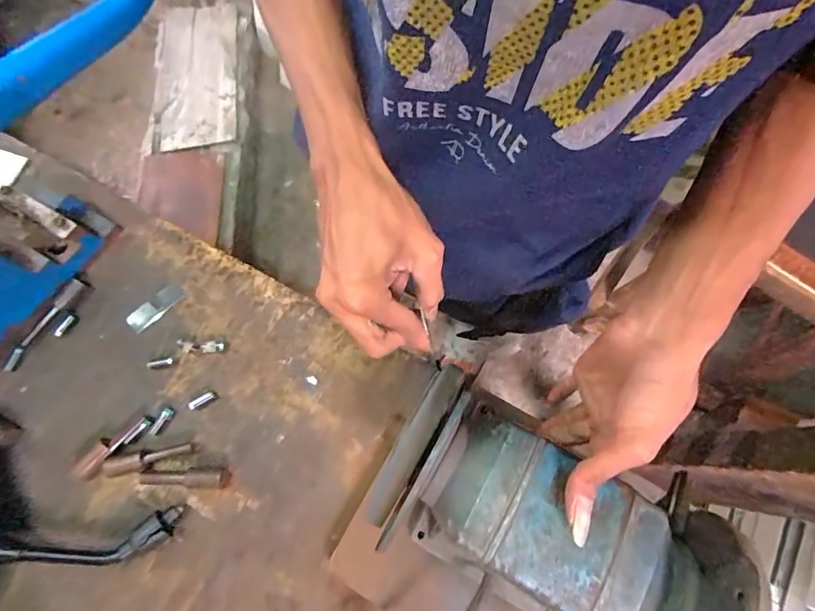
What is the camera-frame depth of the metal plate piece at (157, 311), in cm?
48.7
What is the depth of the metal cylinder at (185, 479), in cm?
42.1
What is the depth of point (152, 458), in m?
0.421
